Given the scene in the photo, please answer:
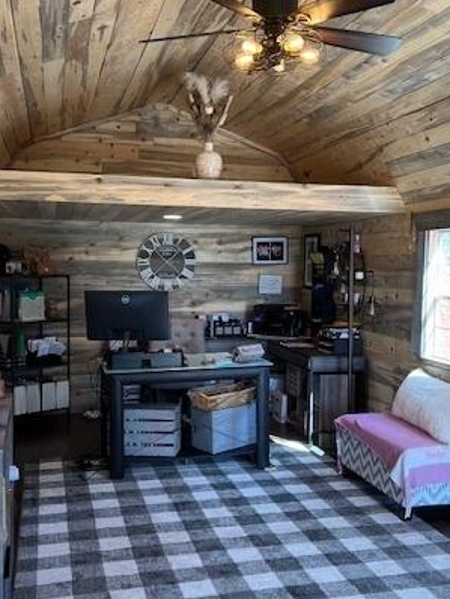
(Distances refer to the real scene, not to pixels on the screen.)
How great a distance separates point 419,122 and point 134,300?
8.11 feet

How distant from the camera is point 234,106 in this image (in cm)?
544

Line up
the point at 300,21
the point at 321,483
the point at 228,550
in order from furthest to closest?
1. the point at 321,483
2. the point at 228,550
3. the point at 300,21

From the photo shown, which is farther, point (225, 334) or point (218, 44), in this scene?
point (225, 334)

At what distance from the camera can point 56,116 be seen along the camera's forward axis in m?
5.13

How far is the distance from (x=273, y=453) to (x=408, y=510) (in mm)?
1611

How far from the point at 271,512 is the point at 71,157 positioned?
142 inches

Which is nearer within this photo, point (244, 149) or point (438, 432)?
point (438, 432)

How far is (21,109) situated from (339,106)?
7.11ft

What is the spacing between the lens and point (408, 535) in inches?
153

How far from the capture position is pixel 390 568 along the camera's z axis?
11.4 feet

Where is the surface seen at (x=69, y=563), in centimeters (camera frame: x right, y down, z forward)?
(-84, 143, 347)

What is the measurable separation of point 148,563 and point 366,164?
131 inches

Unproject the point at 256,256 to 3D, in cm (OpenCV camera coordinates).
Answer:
(35, -47, 702)

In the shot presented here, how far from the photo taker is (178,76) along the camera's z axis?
5011 mm

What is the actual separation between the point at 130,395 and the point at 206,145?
6.74 feet

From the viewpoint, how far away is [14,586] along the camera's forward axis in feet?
10.6

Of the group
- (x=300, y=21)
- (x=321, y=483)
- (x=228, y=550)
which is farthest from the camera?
(x=321, y=483)

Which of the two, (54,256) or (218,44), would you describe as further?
(54,256)

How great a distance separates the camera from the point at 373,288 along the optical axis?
569 centimetres

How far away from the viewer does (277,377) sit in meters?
6.85

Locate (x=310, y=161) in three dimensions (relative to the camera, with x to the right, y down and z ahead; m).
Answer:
(0.79, -1.26, 5.88)

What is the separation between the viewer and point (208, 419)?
16.7 ft
